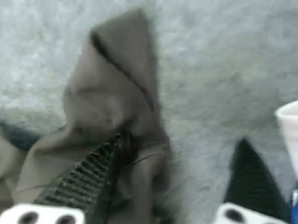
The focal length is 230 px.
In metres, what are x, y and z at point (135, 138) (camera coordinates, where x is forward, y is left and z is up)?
(0.121, 0.007, -0.014)

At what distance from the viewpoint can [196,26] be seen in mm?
100

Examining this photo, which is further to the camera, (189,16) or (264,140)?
(264,140)

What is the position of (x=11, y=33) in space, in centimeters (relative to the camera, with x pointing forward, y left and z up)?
(10.3, 6.3, 3.6)

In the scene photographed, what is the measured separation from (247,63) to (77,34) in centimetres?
7.9

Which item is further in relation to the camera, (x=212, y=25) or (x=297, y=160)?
(x=297, y=160)

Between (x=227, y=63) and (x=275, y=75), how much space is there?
23mm

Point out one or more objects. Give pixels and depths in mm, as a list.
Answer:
- olive shirt (116, 91): 106 mm

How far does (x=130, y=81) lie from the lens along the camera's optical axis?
0.10 meters

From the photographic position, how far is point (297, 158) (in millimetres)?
127

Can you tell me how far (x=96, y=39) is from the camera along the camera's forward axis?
0.10 metres

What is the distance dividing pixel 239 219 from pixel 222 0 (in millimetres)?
83

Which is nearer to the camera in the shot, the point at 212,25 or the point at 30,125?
the point at 212,25

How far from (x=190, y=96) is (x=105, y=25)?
0.05 metres

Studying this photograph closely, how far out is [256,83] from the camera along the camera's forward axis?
11.0 centimetres

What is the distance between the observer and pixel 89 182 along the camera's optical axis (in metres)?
0.09

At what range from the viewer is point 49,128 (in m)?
0.13

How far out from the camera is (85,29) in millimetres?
101
